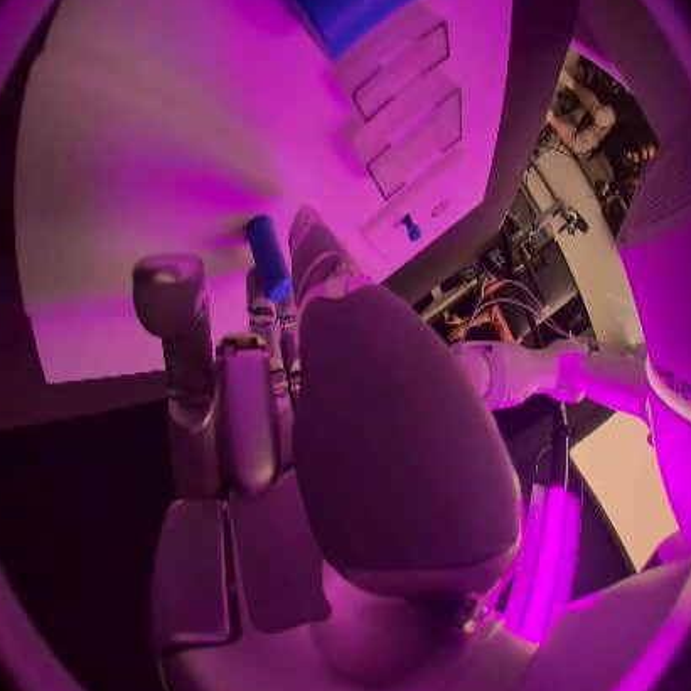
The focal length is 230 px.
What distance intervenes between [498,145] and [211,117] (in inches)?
10.35

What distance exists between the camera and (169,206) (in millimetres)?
82

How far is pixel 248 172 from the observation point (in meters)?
0.10

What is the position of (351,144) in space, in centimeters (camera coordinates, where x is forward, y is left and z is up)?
(11.2, -0.4, 9.4)

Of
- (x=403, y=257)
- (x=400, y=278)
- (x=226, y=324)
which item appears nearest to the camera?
(x=226, y=324)

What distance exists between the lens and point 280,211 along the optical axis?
0.426 feet

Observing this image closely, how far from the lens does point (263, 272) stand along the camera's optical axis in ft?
0.36

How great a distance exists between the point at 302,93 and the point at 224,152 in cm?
4.2

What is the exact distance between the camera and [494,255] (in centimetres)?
57.2

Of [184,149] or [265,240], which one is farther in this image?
[265,240]

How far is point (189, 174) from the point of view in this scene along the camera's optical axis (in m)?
0.08

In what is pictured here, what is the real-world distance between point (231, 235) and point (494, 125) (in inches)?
9.12

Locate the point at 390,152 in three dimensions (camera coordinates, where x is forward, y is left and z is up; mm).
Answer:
(109, -26, 87)

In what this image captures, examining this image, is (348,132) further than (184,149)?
Yes

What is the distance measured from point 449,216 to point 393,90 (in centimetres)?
22.0

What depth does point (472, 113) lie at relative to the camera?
12.1 centimetres

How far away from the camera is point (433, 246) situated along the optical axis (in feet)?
1.12
